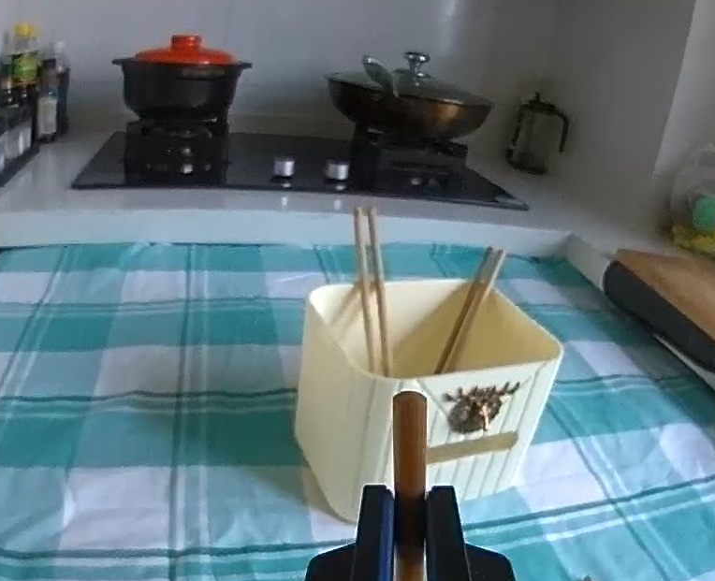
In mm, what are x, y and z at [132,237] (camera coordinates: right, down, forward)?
(-300, -76, 731)

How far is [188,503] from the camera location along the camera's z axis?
0.368m

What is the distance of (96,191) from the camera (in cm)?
77.1

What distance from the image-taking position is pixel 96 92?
113.0 cm

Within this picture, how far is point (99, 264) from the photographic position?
67.6 cm

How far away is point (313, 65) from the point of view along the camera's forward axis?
1238 mm

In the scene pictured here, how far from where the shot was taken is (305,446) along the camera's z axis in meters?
0.427

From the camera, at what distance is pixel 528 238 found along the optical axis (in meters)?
0.882

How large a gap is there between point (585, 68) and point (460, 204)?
56.2cm

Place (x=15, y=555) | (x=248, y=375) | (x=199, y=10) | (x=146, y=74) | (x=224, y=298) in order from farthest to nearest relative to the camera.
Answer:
(x=199, y=10) → (x=146, y=74) → (x=224, y=298) → (x=248, y=375) → (x=15, y=555)

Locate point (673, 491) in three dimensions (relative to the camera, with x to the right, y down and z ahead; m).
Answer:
(0.279, 0.174, 0.435)

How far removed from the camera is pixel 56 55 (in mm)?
1012

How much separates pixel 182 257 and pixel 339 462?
44.4 centimetres

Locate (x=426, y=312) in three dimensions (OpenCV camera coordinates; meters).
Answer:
(0.055, 0.018, 0.463)

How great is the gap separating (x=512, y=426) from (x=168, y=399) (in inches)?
11.14

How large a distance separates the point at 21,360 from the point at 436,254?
0.567 meters

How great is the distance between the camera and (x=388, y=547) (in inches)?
3.62

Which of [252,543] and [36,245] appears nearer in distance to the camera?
[252,543]

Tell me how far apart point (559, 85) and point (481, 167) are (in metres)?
0.310

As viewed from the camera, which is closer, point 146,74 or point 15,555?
point 15,555

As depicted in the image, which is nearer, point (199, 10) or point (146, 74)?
point (146, 74)

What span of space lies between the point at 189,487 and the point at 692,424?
49.9 centimetres

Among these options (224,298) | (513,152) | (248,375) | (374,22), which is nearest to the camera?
(248,375)
